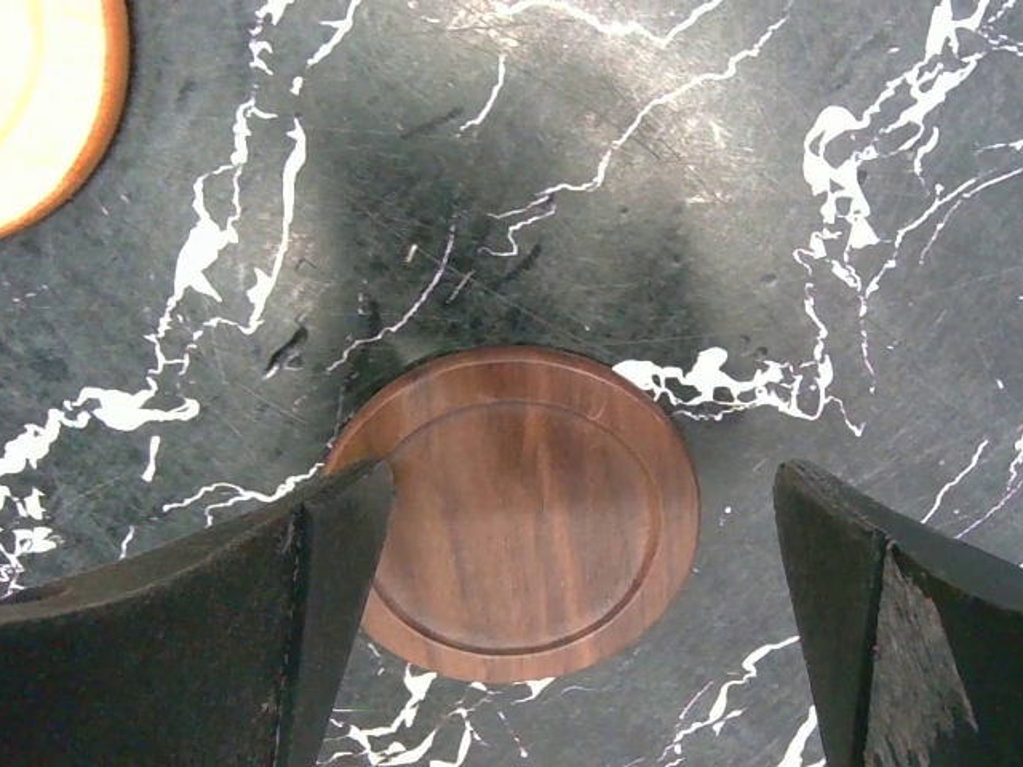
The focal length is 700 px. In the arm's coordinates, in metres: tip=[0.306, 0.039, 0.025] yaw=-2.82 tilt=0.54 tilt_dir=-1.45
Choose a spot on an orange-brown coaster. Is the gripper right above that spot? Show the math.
Orange-brown coaster: pixel (539, 550)
Where the gripper would land: (573, 454)
Error right in the picture ≈ -0.009 m
Error up in the picture ≈ -0.024 m
Picture right, in the arm's axes = (cos(yaw), sin(yaw)) = (cos(-2.82), sin(-2.82)) = (-0.949, -0.316)
Picture up, in the arm's axes = (-sin(yaw), cos(yaw)) = (0.316, -0.949)
Move = error right × picture right + error up × picture up = -0.009 × (-0.949, -0.316) + (-0.024) × (0.316, -0.949) = (0.001, 0.026) m
New position = tip + move = (0.306, 0.039) + (0.001, 0.026) = (0.307, 0.065) m
Length of the move = √(0.001² + 0.026²) = 0.026 m
Lined up (within 0.02 m)? 0.026 ≥ 0.02, so no
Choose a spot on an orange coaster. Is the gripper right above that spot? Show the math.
Orange coaster: pixel (31, 55)
Where the gripper would land: (573, 454)
Error right in the picture ≈ -0.093 m
Error up in the picture ≈ 0.082 m
Picture right, in the arm's axes = (cos(yaw), sin(yaw)) = (cos(-2.82), sin(-2.82)) = (-0.949, -0.316)
Picture up, in the arm's axes = (-sin(yaw), cos(yaw)) = (0.316, -0.949)
Move = error right × picture right + error up × picture up = -0.093 × (-0.949, -0.316) + 0.082 × (0.316, -0.949) = (0.114, -0.048) m
New position = tip + move = (0.306, 0.039) + (0.114, -0.048) = (0.420, -0.009) m
Length of the move = √(0.114² + (-0.048)²) = 0.124 m
Lined up (within 0.02 m)? 0.124 ≥ 0.02, so no
